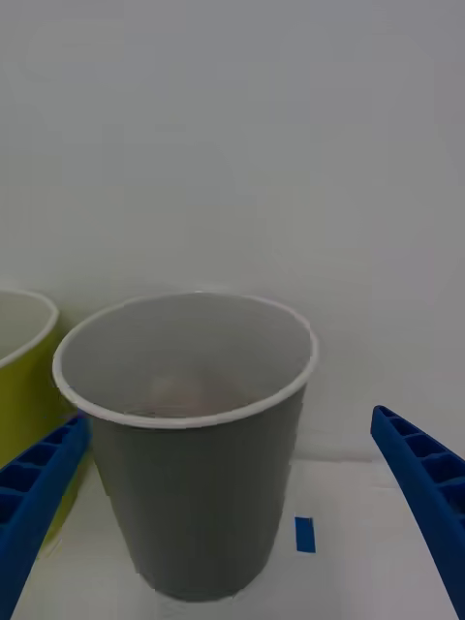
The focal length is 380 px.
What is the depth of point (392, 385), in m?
0.428
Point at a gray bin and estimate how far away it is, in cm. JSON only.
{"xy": [189, 505], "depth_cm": 26.4}
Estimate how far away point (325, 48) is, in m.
0.302
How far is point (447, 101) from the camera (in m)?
0.307
